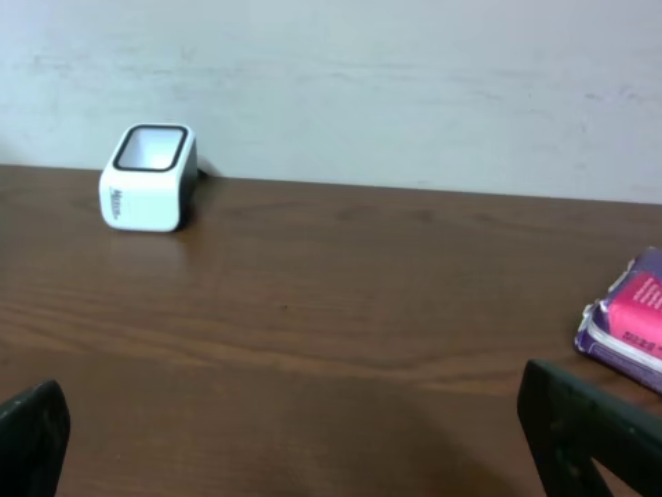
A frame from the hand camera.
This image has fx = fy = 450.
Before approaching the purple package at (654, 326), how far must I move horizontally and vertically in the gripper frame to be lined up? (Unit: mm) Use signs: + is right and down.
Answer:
(+250, +102)
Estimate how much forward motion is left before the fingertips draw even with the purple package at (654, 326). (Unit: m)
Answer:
0.180
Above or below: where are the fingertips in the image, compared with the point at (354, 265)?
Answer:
below
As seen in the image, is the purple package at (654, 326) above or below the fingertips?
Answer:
above
